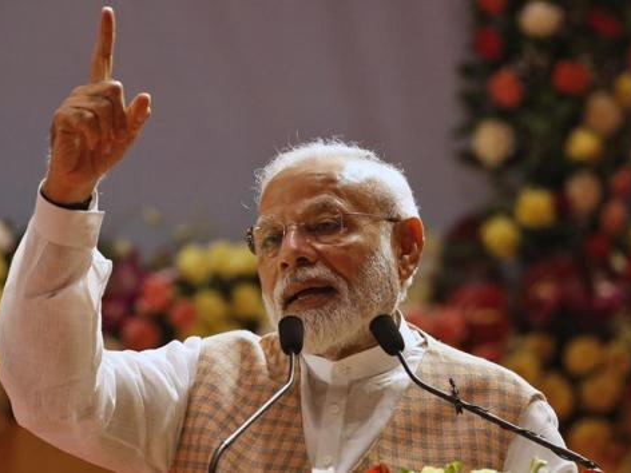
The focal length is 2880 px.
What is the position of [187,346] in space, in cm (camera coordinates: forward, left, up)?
(766, 34, -29)

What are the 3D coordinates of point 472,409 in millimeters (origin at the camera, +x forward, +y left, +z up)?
(5948, -324, -357)

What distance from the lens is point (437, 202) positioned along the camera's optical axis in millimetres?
14224

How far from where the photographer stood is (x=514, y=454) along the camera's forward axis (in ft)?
22.9

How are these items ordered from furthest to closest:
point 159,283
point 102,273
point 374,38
point 374,38, point 159,283, point 102,273

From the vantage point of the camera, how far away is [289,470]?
707 centimetres

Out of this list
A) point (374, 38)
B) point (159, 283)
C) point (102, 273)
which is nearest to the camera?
point (102, 273)

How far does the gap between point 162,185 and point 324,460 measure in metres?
6.70

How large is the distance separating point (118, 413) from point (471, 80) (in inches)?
292

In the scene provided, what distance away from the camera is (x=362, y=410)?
7414 millimetres

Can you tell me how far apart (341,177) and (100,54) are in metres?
1.23

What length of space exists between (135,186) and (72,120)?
7.57 metres

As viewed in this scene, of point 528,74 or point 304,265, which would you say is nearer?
point 304,265

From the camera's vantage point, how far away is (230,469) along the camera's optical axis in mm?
7099

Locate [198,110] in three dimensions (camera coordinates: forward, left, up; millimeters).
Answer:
(13925, 565, 610)

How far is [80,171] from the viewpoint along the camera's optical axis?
626cm

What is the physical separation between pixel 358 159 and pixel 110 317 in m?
4.15

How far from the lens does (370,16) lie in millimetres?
14319

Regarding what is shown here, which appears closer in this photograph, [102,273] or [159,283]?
[102,273]

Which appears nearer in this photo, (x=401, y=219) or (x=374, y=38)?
(x=401, y=219)

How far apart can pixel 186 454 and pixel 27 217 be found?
6.23 meters

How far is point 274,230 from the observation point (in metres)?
7.32

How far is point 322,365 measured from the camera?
7.51 m
